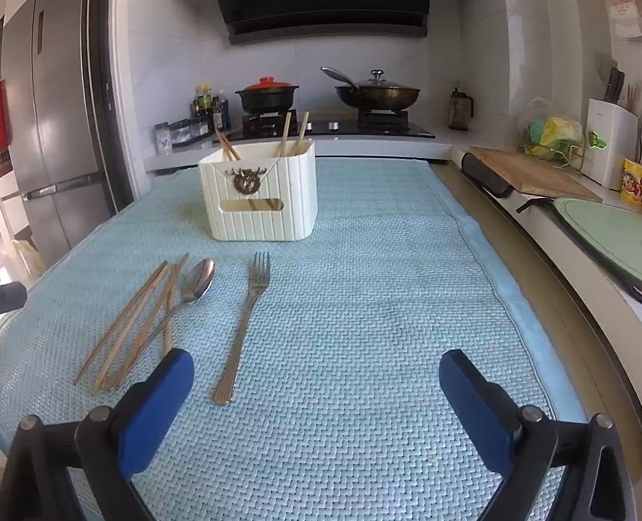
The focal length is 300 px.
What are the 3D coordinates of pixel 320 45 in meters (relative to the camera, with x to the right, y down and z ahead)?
(0.004, -0.984, 1.107)

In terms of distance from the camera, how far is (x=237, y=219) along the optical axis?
0.42 meters

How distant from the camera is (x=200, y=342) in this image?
0.27m

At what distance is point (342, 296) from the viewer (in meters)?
0.32

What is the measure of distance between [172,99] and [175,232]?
88.0cm

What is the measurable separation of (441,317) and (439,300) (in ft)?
0.09

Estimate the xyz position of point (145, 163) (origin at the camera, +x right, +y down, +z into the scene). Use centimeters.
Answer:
(-62.3, -34.8, 89.0)

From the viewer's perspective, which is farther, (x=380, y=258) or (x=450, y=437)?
(x=380, y=258)

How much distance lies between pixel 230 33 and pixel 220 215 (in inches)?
45.47

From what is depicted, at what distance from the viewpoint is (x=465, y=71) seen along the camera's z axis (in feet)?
3.36

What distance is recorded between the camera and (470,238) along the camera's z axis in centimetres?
41.8

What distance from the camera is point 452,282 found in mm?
332

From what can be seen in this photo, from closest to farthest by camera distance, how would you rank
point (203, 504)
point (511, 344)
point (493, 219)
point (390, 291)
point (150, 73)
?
1. point (203, 504)
2. point (511, 344)
3. point (390, 291)
4. point (493, 219)
5. point (150, 73)

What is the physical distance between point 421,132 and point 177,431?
104.7 cm

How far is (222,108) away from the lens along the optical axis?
1228 mm

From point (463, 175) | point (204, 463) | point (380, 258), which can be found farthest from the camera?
point (463, 175)

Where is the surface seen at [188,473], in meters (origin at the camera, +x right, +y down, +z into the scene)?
(-0.092, 0.149, 0.154)

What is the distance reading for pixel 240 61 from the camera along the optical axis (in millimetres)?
1164

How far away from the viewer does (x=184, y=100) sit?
3.591ft

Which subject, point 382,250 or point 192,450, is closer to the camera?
point 192,450

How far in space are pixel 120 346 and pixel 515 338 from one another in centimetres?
41.0

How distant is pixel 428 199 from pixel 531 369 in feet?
1.35

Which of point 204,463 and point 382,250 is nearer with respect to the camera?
point 204,463
